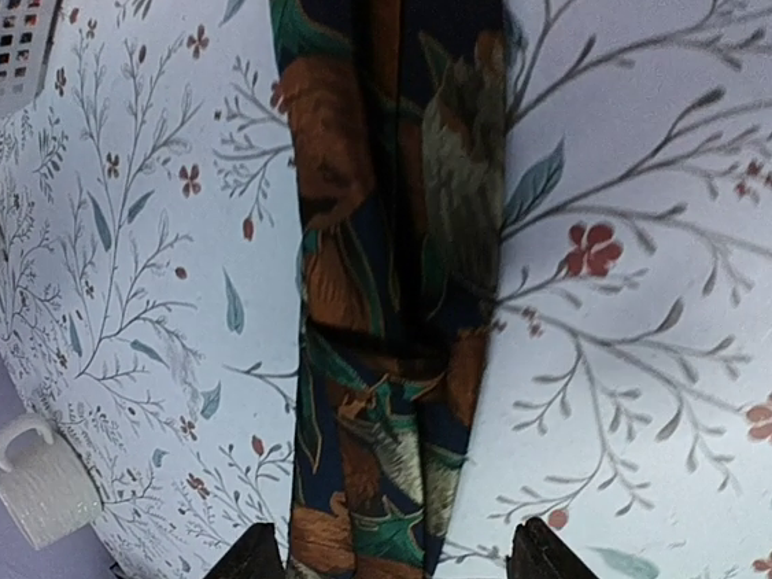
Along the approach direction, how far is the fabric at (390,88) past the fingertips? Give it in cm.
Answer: 6
